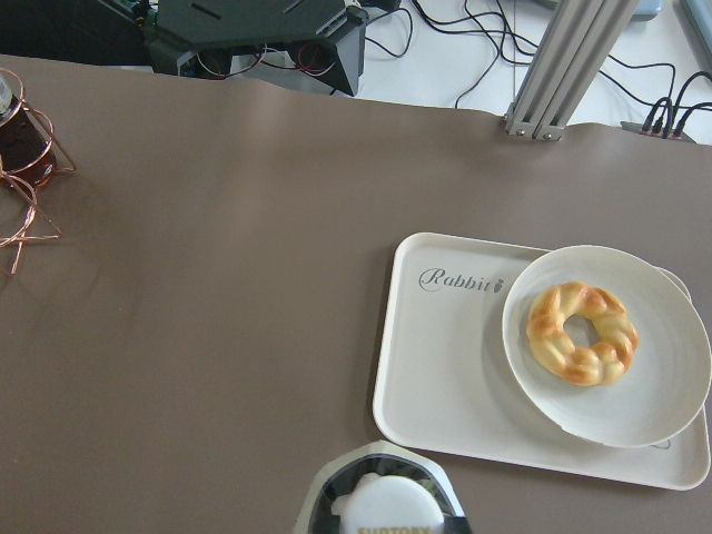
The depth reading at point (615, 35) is 49cm.
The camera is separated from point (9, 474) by 45cm.
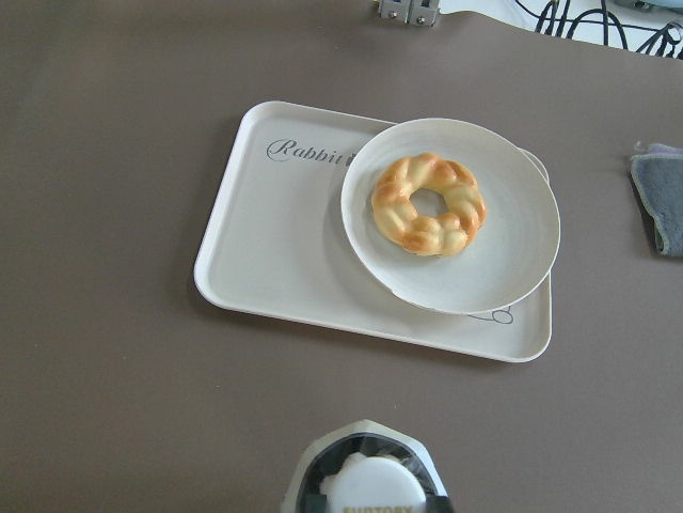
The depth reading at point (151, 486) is 36cm.
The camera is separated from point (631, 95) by 56cm.
